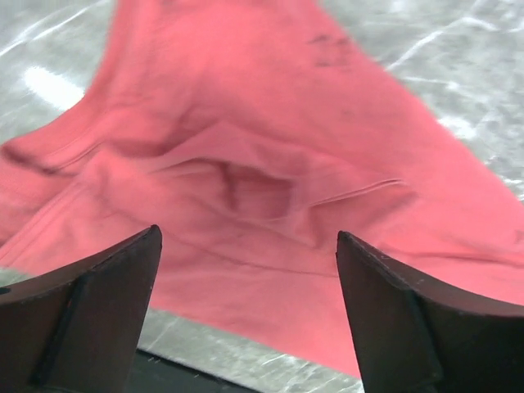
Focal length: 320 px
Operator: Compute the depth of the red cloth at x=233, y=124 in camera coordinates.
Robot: 0.217 m
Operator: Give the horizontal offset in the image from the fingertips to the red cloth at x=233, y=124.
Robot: 0.014 m to the left
